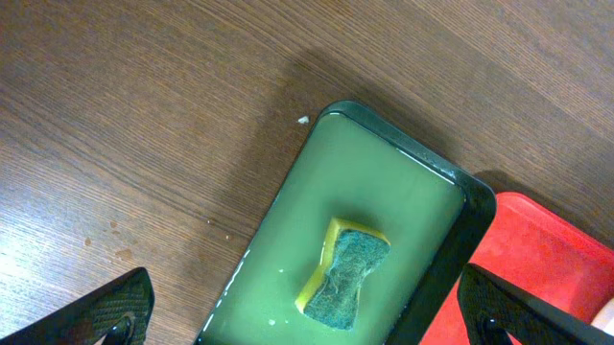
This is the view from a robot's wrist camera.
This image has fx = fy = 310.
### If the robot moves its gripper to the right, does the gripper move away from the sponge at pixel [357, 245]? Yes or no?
no

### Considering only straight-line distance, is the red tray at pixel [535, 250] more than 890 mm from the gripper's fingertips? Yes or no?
no

